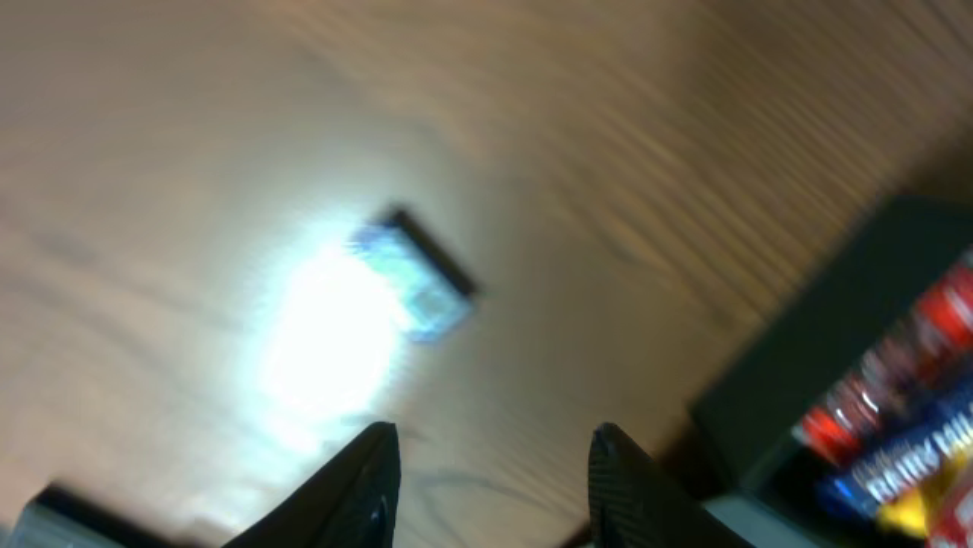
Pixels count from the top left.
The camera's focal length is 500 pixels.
Relative to the gripper, the blue wrapper at [909, 457] is on the right.
Ignoring sideways offset, the blue wrapper at [909, 457] is ahead of the fingertips along the gripper's axis by 12 cm.
Judging by the wrist camera, the tool tip reaches alignment with the blue wrapper at [909, 457] by moving down.
